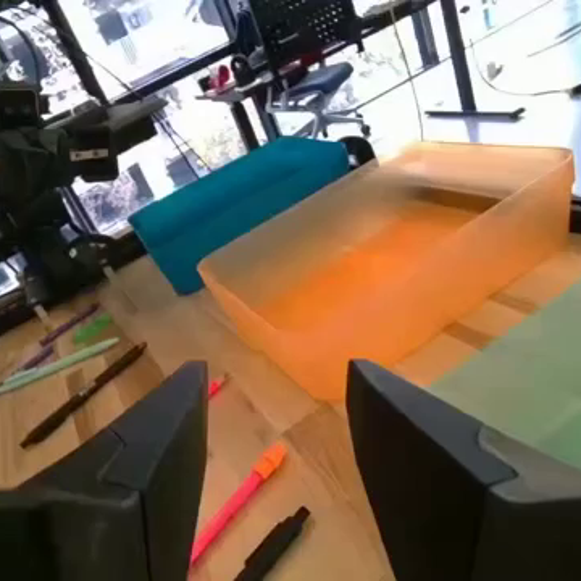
**If a robot asked for the rightmost of the black pen at pixel (x=50, y=425) and the pink pen at pixel (x=268, y=462) picked the black pen at pixel (x=50, y=425), did it make a mistake? Format: JSON**
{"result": "yes"}

**The black pen at pixel (x=50, y=425) should sit in the middle of the final image. Trimming is not allowed, only adding canvas: which side, left or right? Format: JSON**
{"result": "left"}

